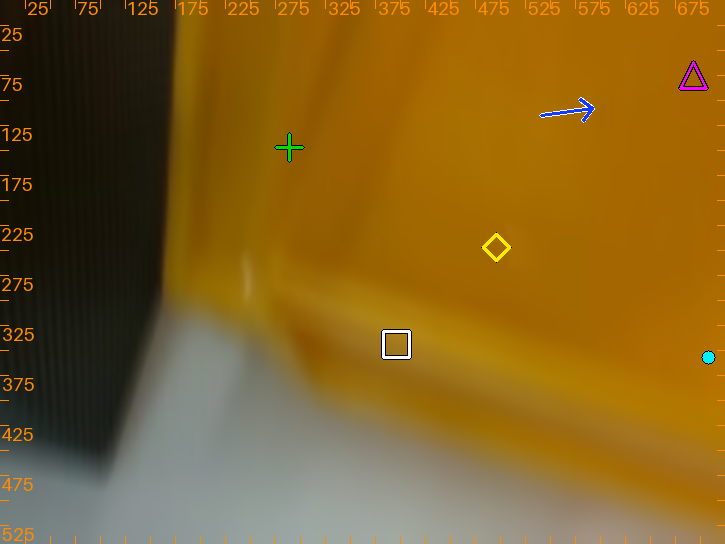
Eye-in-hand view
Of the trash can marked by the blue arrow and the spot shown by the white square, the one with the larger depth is the trash can marked by the blue arrow.
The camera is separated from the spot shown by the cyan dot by 23 cm.
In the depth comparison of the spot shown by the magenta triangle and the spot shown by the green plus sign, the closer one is the spot shown by the green plus sign.
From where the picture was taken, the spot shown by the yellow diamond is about 23 cm away.
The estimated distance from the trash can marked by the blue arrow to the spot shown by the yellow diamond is 3 cm.
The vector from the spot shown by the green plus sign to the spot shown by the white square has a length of 3 cm.
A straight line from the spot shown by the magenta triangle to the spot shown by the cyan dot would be 5 cm long.
